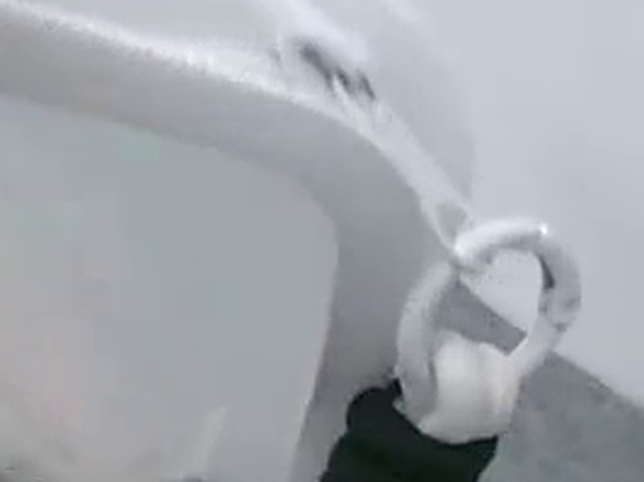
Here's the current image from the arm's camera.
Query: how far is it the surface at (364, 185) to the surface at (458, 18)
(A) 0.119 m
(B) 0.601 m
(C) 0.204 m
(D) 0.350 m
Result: D
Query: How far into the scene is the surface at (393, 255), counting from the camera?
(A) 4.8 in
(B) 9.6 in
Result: A
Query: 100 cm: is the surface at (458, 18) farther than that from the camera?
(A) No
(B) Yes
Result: A
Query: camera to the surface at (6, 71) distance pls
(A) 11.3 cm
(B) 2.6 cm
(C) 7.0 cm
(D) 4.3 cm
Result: A
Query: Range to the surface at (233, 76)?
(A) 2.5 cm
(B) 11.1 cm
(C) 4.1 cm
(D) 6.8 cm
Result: B
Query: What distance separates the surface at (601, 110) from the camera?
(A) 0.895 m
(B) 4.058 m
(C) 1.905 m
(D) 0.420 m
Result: D
